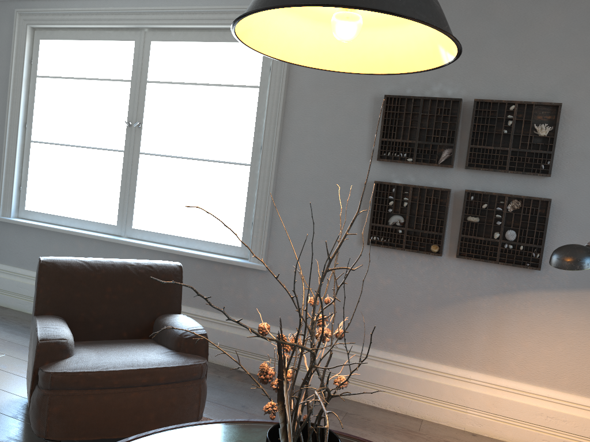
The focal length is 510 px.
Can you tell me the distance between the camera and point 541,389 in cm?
297

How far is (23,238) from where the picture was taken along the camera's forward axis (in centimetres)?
441

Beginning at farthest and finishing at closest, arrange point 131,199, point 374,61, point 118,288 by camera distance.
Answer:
point 131,199 → point 118,288 → point 374,61

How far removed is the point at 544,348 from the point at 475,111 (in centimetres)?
145

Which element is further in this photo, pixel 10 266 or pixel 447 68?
pixel 10 266

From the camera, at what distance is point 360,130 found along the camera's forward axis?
3340 mm

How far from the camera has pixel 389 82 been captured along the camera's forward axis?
129 inches

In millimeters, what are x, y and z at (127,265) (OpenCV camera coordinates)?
(-968, 273, 2946)

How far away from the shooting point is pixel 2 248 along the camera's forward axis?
451 centimetres

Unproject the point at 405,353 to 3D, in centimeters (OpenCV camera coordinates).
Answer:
(71, 87, 326)

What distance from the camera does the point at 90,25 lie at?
13.5 feet

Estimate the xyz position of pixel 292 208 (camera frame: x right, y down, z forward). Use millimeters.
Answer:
(-14, -62, 3519)

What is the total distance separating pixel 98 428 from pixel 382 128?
2.28 m

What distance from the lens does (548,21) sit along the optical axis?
2.94m

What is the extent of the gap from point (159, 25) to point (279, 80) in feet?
3.66

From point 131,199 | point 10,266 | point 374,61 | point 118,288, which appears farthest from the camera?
point 10,266

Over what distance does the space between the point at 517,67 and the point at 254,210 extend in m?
1.89

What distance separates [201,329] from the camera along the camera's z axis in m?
2.66

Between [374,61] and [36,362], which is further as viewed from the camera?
[36,362]

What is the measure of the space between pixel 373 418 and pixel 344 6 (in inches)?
109

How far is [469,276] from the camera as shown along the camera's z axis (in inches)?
123

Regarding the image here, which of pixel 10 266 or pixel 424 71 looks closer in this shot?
pixel 424 71

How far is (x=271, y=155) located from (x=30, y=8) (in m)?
2.61
